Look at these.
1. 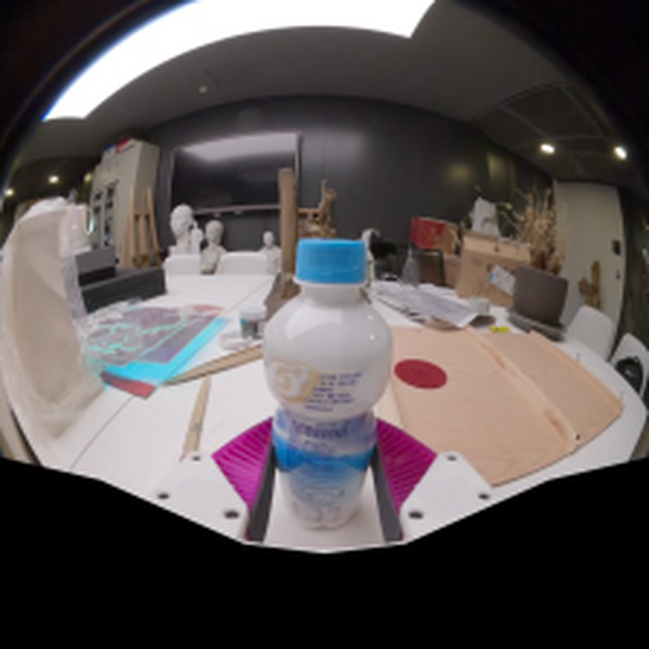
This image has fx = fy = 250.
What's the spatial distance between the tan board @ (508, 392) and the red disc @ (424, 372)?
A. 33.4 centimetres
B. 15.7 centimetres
B.

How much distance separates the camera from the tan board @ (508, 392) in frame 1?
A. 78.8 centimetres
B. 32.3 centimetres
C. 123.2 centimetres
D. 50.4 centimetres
B.

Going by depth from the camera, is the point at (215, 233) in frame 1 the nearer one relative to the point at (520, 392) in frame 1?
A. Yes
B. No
B.

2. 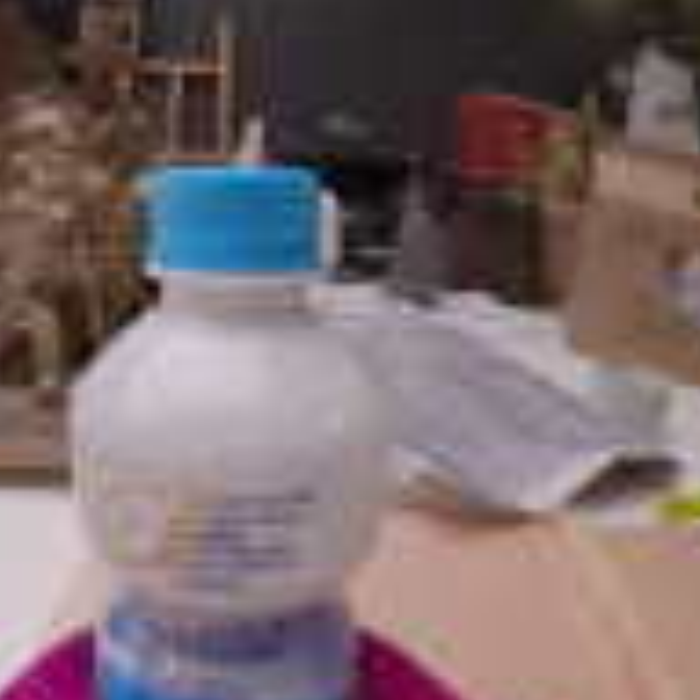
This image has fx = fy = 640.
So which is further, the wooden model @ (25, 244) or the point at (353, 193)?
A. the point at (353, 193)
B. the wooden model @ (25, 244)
A.

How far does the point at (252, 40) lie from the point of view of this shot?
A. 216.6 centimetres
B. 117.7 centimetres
A.

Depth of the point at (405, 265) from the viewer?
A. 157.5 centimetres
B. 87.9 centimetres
B.

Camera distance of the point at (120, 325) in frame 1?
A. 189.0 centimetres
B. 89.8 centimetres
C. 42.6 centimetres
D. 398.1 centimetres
C.

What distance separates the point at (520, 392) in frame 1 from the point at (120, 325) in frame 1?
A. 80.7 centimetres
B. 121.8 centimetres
A.

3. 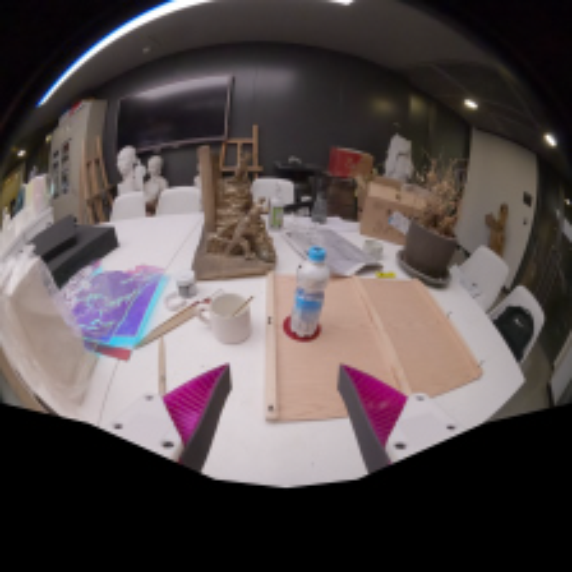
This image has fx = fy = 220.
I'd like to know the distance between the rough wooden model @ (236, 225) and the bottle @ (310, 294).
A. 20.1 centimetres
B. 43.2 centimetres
B.

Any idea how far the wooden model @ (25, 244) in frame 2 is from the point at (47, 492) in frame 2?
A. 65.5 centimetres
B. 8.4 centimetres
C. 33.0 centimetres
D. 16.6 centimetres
D.

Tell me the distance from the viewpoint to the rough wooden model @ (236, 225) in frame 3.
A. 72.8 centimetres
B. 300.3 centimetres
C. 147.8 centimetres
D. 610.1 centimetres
A.

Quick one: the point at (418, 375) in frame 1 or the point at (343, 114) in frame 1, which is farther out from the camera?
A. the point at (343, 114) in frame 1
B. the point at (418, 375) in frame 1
A.

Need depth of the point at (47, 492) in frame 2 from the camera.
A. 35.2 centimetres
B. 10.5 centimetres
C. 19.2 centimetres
A.

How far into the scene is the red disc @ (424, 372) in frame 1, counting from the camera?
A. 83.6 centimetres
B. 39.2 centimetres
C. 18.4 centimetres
B.

